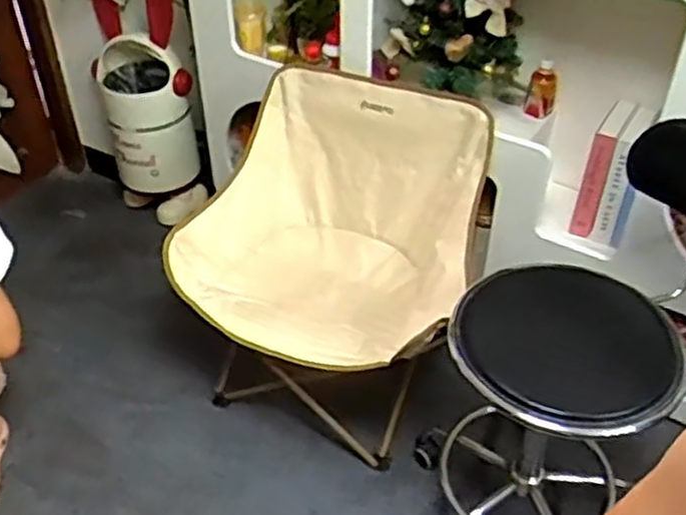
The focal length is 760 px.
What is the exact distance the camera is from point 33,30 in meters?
2.549

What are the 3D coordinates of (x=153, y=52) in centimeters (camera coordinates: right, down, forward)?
(-56.7, -61.4, 228.3)

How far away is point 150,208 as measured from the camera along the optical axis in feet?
8.370

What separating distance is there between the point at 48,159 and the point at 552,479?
2.031 metres

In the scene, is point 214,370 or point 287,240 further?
point 214,370

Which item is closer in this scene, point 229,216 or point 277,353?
point 277,353

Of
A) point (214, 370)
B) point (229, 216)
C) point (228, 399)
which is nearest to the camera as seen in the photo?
point (229, 216)

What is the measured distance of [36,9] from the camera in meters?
2.504

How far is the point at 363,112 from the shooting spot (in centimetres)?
175.0

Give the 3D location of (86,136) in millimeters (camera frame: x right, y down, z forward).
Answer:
(-871, -410, 2586)

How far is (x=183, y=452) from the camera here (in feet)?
5.719

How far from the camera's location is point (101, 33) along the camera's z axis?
2.330m

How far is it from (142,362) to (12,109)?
105.2cm

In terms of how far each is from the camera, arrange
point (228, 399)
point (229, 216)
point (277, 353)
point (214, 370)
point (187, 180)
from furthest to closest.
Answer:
point (187, 180) → point (214, 370) → point (228, 399) → point (229, 216) → point (277, 353)

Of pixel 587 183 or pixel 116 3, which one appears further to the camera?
pixel 116 3

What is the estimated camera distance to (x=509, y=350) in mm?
1204

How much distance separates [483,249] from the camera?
1879 mm

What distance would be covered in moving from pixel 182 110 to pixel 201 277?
84.0cm

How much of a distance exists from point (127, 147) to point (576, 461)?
1.567 metres

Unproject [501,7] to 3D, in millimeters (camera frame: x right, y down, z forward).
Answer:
(331, -522, 1595)

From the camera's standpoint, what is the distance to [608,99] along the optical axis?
1.774 metres

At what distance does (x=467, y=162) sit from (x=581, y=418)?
0.680m

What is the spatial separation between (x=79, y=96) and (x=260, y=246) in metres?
1.021
